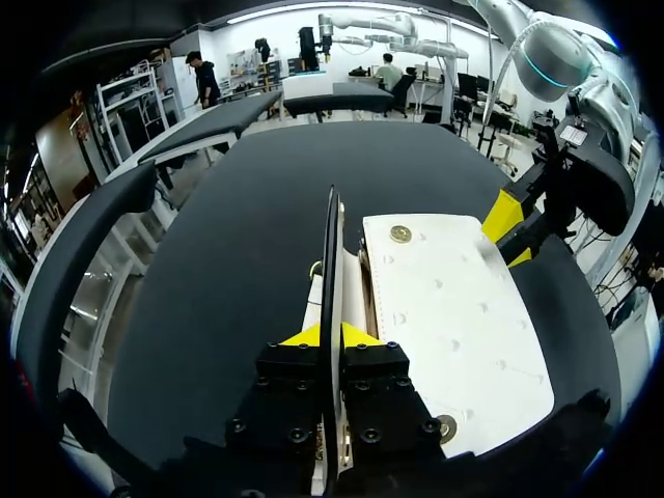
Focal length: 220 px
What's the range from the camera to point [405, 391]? 0.063 metres.
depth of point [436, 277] 0.148 metres.
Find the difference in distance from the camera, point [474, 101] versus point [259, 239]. 1.207 metres.
